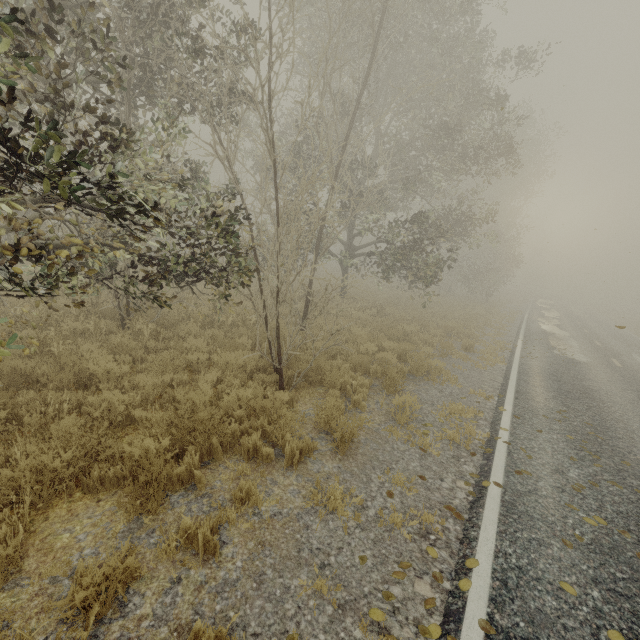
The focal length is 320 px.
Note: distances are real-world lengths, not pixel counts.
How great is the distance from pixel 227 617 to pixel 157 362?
4.87m

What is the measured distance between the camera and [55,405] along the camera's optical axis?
16.5ft

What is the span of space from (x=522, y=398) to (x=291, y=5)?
33.3 feet

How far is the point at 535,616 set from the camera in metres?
3.02

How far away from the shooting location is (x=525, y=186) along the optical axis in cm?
2745

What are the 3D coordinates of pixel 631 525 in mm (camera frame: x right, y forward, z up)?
(4217, 4332, -2782)

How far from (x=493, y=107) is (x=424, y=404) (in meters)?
12.8

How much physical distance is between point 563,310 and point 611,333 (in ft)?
44.0

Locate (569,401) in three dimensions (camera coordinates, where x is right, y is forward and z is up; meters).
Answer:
(6.65, 8.53, -2.17)

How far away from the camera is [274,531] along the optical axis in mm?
3650

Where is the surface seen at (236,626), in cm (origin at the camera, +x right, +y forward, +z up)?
(-71, 272, -261)

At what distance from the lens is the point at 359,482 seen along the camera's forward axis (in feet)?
15.2

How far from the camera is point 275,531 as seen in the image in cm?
365

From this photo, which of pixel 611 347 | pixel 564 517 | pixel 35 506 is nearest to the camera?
pixel 35 506

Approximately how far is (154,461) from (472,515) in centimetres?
410

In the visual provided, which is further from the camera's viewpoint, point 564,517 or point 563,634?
point 564,517

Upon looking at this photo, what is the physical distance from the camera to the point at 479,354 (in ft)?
41.3

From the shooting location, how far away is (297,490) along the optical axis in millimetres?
4297

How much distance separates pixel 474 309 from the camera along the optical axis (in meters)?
24.7

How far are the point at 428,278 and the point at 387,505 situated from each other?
10672 mm

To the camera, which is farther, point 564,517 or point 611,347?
point 611,347

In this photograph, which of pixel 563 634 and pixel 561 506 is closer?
pixel 563 634

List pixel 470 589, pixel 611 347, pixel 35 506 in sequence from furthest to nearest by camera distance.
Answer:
1. pixel 611 347
2. pixel 35 506
3. pixel 470 589
